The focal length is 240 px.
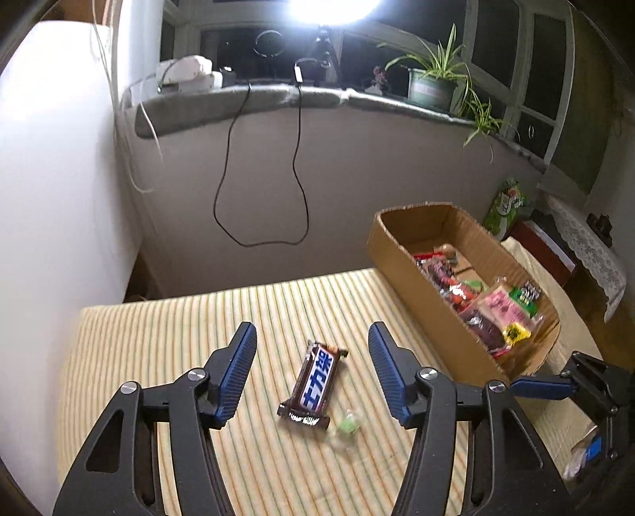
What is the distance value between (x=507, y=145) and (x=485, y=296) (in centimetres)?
75.3

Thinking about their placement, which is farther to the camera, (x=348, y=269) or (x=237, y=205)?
(x=348, y=269)

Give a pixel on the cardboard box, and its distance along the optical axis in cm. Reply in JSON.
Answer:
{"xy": [416, 286], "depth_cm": 23.5}

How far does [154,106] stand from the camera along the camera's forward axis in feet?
1.048

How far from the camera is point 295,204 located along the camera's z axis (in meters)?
0.556

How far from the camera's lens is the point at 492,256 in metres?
0.291

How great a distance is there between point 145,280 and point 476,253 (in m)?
0.751

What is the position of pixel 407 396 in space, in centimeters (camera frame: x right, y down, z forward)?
(3.1, 4.4, 6.8)

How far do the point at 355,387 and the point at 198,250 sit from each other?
50.2cm

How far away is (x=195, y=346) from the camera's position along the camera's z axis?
0.672 feet

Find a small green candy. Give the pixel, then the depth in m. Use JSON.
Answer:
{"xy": [348, 424], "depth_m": 0.161}

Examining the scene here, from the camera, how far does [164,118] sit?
0.340 meters

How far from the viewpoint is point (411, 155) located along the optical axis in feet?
1.799

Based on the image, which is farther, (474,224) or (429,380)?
(474,224)

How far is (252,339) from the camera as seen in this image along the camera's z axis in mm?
107

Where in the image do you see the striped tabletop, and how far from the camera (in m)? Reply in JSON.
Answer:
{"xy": [166, 341], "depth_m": 0.201}

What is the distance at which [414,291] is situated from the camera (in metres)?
0.242

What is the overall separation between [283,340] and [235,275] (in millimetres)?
464

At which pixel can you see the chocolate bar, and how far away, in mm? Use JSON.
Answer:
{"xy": [315, 384], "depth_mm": 177}

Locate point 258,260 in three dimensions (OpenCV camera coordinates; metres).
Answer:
(-0.145, -0.007, 0.635)

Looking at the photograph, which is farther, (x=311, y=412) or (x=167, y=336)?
(x=167, y=336)
